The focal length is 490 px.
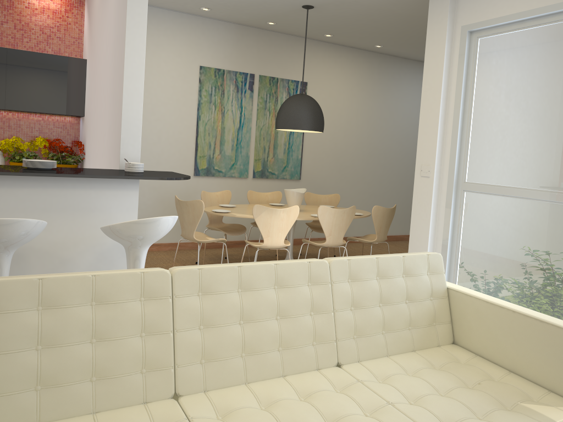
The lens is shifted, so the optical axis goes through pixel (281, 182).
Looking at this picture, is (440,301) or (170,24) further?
(170,24)

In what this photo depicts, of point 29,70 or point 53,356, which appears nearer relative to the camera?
point 53,356

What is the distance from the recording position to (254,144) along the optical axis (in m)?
7.13

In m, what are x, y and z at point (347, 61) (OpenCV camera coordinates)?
(1.05, -1.93, 7.81)

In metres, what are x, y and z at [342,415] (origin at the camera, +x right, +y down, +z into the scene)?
(0.23, 0.90, 1.87)

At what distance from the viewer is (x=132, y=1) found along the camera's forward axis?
377cm

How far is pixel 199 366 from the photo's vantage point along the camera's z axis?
6.49ft

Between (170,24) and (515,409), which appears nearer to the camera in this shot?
(515,409)

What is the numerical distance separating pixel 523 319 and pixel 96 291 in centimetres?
193

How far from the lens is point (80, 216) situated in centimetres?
313

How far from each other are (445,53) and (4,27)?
15.7 ft

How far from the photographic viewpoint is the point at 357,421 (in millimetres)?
1829

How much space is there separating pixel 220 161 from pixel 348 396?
202 inches

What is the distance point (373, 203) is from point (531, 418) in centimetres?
644

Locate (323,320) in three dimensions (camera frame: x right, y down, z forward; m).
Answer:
(0.20, 0.65, 2.29)

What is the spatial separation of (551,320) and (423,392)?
70 centimetres

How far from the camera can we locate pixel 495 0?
165 inches

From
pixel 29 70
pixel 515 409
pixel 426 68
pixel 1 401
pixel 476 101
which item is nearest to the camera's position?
pixel 1 401

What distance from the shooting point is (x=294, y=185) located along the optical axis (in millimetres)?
7528

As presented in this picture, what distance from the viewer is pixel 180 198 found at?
262 inches

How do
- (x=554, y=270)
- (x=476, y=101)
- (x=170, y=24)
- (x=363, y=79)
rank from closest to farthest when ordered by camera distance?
(x=554, y=270) < (x=476, y=101) < (x=170, y=24) < (x=363, y=79)

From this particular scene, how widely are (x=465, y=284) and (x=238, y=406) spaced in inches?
125

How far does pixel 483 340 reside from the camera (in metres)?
2.51
